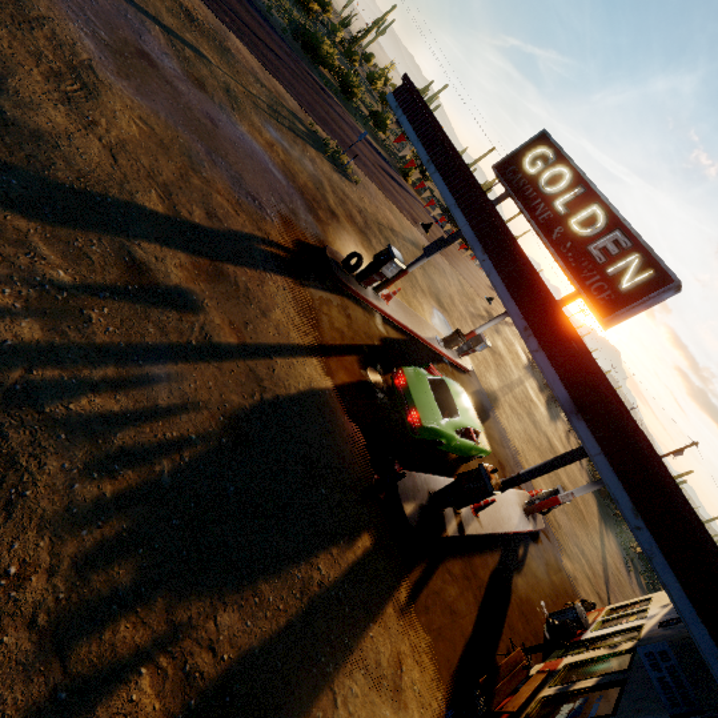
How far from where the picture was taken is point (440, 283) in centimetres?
2510

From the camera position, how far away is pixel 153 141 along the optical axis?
8571 mm

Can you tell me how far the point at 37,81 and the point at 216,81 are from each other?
7.19 m

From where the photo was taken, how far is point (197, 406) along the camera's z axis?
624 centimetres

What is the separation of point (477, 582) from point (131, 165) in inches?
457

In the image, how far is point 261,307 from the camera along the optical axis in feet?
28.7

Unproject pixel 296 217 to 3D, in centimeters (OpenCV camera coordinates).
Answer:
(-187, -431, 1271)

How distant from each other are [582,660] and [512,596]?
2.27 meters

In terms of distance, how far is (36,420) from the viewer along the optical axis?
4.48m

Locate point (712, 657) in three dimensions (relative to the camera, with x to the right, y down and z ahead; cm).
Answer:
(406, 340, 499)

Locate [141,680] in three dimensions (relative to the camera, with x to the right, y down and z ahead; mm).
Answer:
(-1984, 2930, 4182)

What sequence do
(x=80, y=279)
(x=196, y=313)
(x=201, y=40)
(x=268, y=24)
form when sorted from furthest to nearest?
(x=268, y=24), (x=201, y=40), (x=196, y=313), (x=80, y=279)

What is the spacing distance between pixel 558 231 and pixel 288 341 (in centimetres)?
665

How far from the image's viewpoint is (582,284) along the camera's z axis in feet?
29.2

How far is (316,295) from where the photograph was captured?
11156 millimetres

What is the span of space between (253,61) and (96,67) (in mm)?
10447

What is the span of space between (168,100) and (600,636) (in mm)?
17516

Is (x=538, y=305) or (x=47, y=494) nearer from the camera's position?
(x=47, y=494)

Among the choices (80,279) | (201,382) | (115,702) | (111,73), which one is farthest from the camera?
(111,73)

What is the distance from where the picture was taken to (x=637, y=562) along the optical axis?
3353 cm

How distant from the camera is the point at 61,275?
5.47 meters

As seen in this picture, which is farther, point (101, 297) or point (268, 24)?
point (268, 24)

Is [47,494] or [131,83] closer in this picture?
[47,494]
